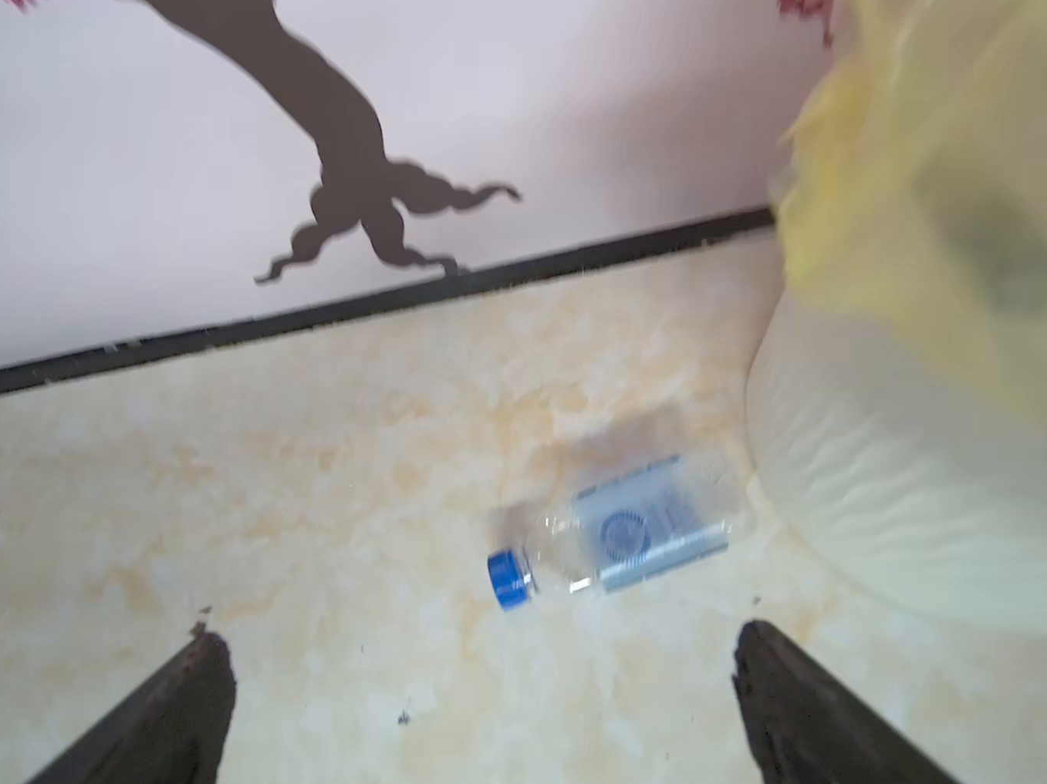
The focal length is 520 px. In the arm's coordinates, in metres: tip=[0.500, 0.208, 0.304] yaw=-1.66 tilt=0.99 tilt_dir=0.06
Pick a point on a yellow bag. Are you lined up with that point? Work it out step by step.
Yellow bag: at (1010, 205)
Going straight down, the gripper lands at: (574, 658)
Error right in the picture: about 0.116 m
Error up in the picture: about 0.076 m
Picture right, in the arm's axes = (cos(yaw), sin(yaw)) = (cos(-1.66), sin(-1.66)) = (-0.089, -0.996)
Picture up, in the arm's axes = (-sin(yaw), cos(yaw)) = (0.996, -0.089)
Move = error right * picture right + error up * picture up = 0.116 * (-0.089, -0.996) + 0.076 * (0.996, -0.089) = (0.065, -0.122) m
Goal = tip + move = (0.500, 0.208) + (0.065, -0.122) = (0.565, 0.086) m
Length of the move = sqrt(0.065^2 + (-0.122)^2) = 0.138 m
Lined up (within 0.02 m)? 0.138 >= 0.02, so no
